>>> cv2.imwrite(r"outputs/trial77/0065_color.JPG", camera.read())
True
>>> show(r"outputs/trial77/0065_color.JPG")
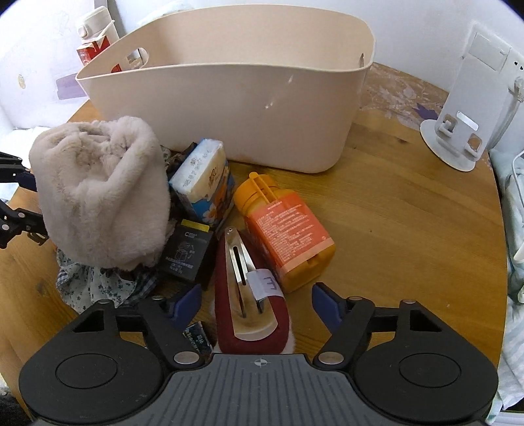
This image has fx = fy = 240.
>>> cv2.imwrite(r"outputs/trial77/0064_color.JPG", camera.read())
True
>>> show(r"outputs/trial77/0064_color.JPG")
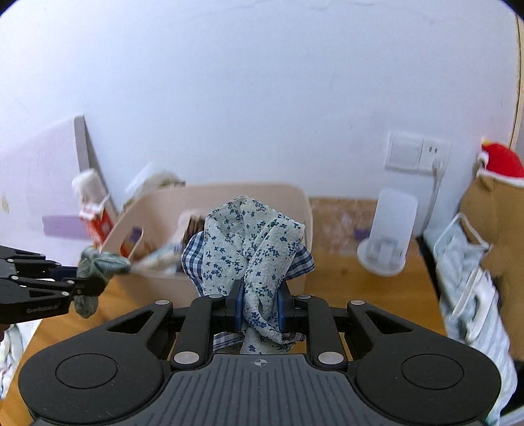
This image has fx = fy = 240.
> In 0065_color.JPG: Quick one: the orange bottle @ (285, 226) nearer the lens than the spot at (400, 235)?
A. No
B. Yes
B
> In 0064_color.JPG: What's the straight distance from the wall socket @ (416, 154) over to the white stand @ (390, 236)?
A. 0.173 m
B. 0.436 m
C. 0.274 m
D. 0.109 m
C
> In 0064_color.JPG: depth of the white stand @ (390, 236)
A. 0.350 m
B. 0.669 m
A
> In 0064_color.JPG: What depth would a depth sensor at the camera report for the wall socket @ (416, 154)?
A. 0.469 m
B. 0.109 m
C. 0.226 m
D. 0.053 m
A
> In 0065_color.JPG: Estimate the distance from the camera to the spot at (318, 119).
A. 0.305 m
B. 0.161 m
B
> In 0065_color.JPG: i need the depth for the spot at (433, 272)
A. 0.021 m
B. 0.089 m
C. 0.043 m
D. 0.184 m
D
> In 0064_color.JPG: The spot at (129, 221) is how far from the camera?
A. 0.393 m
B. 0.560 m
A
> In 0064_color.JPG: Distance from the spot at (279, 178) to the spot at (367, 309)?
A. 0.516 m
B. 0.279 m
A
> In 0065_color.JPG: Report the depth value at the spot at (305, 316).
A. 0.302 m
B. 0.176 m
B
